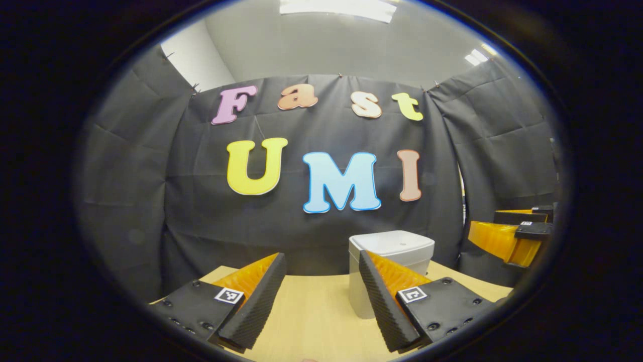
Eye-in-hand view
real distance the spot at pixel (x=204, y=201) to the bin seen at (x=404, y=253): 0.967 m
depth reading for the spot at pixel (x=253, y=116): 0.863 m
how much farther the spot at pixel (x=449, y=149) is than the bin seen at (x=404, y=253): 0.553 m
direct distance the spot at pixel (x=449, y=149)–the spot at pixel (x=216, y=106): 1.774 m
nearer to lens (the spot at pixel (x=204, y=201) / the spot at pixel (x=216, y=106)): The spot at pixel (x=204, y=201)
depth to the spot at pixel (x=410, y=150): 0.871 m
